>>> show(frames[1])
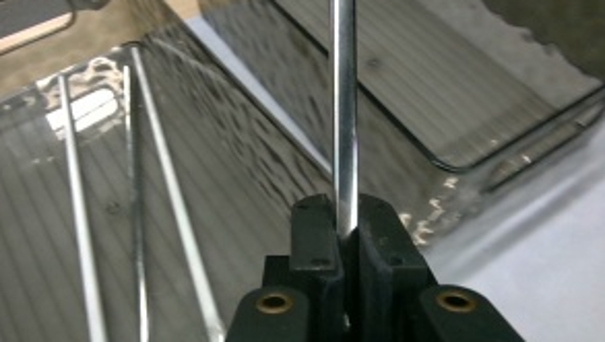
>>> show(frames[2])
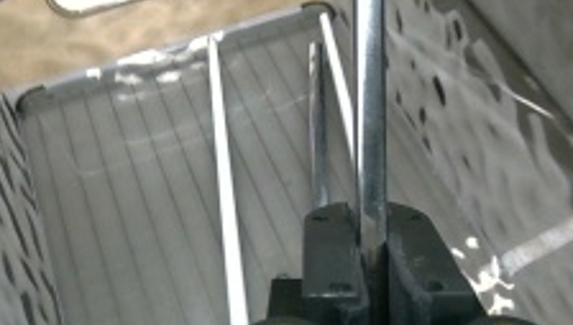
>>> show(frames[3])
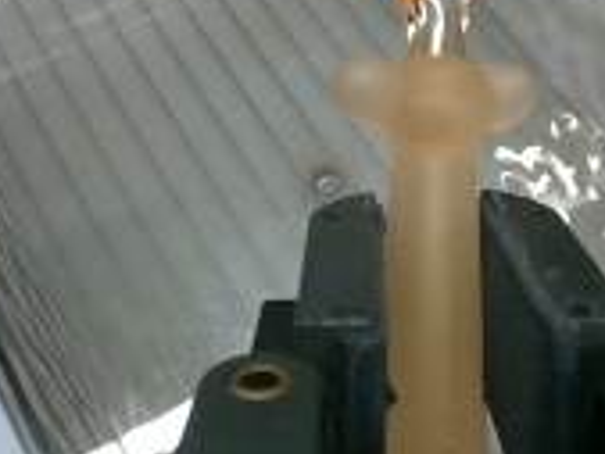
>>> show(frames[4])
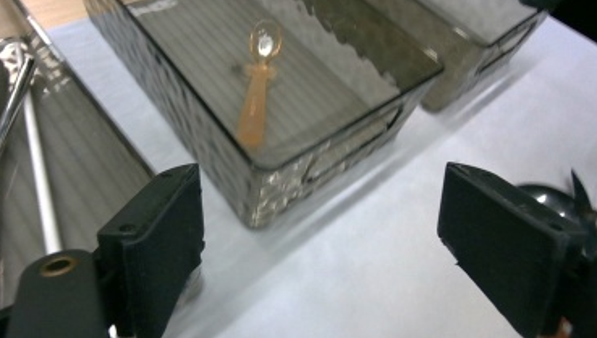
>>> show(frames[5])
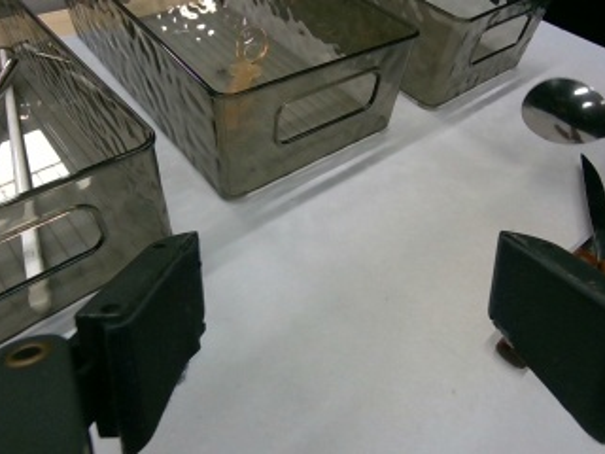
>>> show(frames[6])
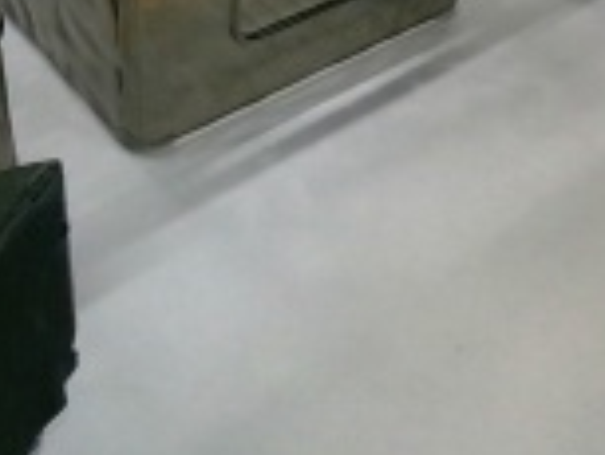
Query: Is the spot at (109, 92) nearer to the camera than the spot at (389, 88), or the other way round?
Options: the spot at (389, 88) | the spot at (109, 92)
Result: the spot at (109, 92)
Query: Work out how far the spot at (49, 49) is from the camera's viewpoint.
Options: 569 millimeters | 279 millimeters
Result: 279 millimeters
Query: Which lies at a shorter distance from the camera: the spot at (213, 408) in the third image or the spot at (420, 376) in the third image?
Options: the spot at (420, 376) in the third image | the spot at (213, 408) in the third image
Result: the spot at (213, 408) in the third image
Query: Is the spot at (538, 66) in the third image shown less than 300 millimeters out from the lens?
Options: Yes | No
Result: Yes
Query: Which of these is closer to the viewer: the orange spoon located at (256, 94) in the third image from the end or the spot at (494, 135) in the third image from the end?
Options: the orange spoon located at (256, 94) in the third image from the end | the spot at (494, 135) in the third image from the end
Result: the orange spoon located at (256, 94) in the third image from the end
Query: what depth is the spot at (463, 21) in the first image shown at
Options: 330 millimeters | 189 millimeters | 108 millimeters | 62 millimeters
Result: 330 millimeters
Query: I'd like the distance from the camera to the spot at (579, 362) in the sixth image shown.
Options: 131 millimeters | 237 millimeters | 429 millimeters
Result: 237 millimeters
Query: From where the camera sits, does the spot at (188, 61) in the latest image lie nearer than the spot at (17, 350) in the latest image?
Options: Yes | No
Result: No
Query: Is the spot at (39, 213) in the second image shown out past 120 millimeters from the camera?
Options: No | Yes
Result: Yes
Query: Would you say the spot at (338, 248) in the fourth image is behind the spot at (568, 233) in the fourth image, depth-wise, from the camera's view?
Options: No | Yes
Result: Yes
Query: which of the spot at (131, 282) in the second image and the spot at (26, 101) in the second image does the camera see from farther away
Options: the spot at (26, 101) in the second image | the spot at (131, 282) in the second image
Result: the spot at (26, 101) in the second image
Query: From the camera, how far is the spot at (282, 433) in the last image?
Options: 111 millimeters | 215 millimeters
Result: 215 millimeters
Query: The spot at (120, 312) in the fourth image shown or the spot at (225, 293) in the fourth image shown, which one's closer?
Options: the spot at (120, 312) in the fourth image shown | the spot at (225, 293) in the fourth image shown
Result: the spot at (120, 312) in the fourth image shown
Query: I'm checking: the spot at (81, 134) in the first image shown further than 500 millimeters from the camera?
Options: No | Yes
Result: No
